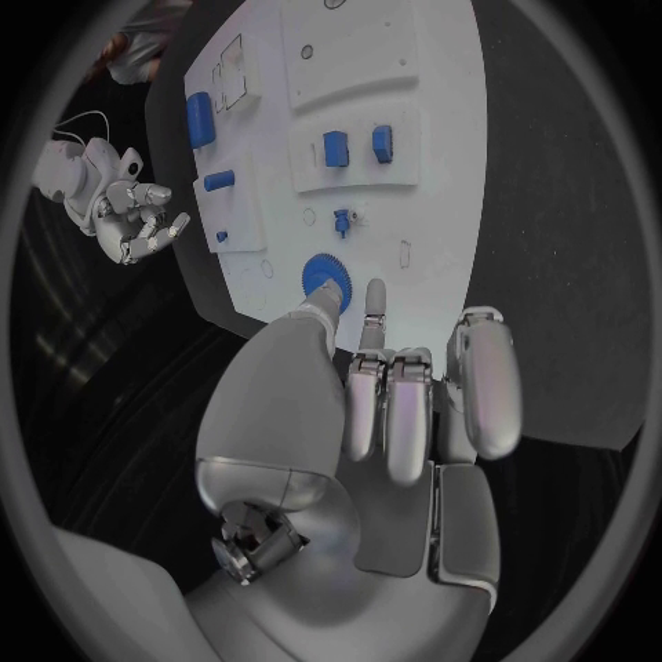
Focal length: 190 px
Prompt: How far is pixel column 199, row 262 from me, looking through this camera? A rough figure will do.
Response: 339 mm.

Prompt: What's farther from the viewpoint: pixel column 275, row 139 or pixel column 179, row 399?
Response: Pixel column 179, row 399.

Prompt: what depth is pixel column 413, row 215 at
A rough figure will do.
Response: 133 mm.

Prompt: Pixel column 386, row 211 vs pixel column 323, row 250: is the first one nearer the camera? Reply YES or NO.
Response: YES.

Prompt: From the camera, how far is pixel column 323, row 162? A rough figure will do.
Response: 137 mm.

